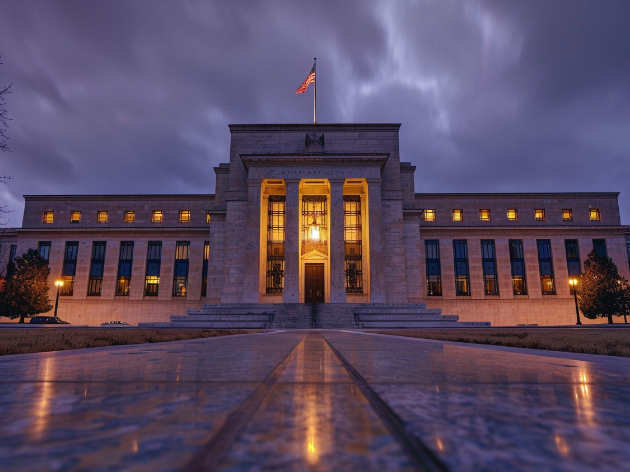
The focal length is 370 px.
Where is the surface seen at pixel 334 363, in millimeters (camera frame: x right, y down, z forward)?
(121, 789, 2319)

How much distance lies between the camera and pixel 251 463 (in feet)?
1.81

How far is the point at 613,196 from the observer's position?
45123 millimetres

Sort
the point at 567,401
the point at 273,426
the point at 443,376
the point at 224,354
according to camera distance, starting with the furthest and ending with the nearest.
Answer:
the point at 224,354 → the point at 443,376 → the point at 567,401 → the point at 273,426

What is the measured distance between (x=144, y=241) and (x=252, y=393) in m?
46.9

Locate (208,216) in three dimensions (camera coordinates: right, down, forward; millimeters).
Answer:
(-12936, -2352, 45207)

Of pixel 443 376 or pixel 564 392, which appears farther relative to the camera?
pixel 443 376

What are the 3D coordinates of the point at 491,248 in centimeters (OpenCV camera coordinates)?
(2071, 139, 4380)

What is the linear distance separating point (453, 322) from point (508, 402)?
27944mm

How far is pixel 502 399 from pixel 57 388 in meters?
1.45

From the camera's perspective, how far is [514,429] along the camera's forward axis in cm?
76

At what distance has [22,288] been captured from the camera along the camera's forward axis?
37.5 m

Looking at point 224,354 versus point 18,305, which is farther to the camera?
point 18,305

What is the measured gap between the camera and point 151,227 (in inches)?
1749

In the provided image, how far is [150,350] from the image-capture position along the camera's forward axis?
343cm

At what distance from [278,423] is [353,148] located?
38.2 metres

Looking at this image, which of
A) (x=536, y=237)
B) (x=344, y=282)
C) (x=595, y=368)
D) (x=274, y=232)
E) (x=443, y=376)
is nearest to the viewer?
(x=443, y=376)

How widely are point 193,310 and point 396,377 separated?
28135 millimetres

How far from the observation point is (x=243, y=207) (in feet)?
117

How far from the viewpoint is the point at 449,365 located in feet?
6.84

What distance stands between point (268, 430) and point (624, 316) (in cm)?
5326

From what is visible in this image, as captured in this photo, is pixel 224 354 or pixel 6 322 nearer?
pixel 224 354

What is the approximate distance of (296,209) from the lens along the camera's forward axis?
3331 centimetres
